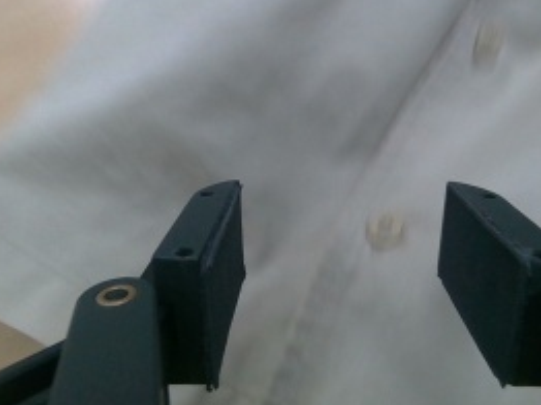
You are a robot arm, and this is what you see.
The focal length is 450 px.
How much is the width of the button near 387,228? Around 0.012m
If I'm looking through this camera, how far away is the button near 387,228? Around 0.143m
